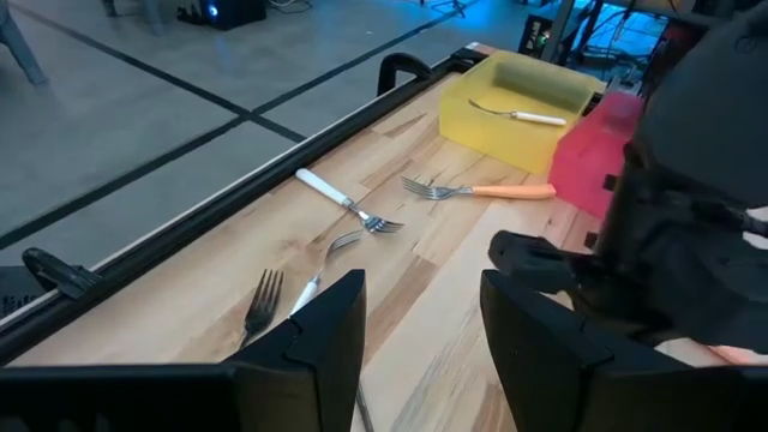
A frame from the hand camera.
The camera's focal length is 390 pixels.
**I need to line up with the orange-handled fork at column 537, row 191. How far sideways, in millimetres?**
Estimate: 179 millimetres to the right.

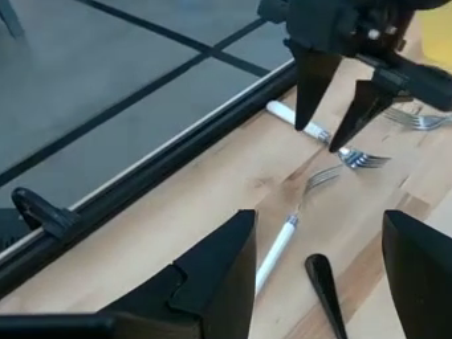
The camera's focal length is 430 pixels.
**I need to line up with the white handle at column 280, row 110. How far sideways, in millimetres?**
Estimate: 11 millimetres to the left.

